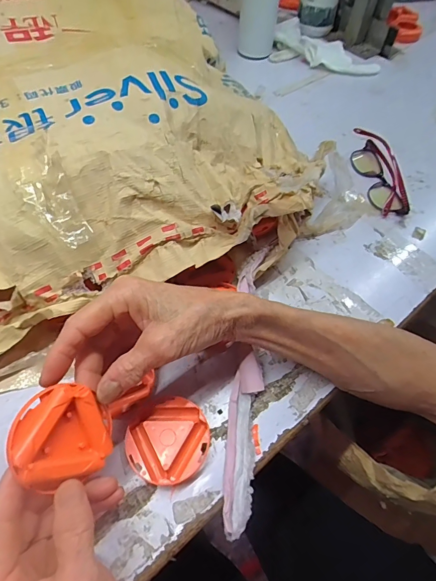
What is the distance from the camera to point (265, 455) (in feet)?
0.948

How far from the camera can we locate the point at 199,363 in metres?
0.331

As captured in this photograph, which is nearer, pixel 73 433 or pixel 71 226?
pixel 73 433

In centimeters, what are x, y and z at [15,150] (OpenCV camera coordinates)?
(-16.0, -11.1, 28.4)

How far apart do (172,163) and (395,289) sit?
0.265 metres

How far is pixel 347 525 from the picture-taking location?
19.76 inches

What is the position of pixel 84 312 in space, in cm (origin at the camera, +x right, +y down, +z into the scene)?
(-8.7, 1.5, 23.5)

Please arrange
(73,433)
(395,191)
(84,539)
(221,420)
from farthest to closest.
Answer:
1. (395,191)
2. (221,420)
3. (73,433)
4. (84,539)

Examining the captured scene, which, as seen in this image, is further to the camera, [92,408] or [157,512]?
[157,512]

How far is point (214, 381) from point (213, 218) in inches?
5.87

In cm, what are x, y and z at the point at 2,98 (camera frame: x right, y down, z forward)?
(-19.3, -17.1, 32.1)

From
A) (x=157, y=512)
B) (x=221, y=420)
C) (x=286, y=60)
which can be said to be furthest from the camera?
(x=286, y=60)

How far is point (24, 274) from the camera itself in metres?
0.288

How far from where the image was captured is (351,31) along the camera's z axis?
700 millimetres

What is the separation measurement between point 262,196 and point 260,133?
0.110 meters

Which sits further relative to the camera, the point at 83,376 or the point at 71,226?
the point at 71,226

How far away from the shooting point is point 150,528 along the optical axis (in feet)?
0.849

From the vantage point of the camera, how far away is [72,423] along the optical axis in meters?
0.233

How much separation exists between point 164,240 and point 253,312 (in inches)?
3.94

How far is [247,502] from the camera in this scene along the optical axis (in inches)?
10.32

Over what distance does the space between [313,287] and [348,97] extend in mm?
421

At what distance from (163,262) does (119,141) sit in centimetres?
10.7

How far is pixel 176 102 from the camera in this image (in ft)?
1.093
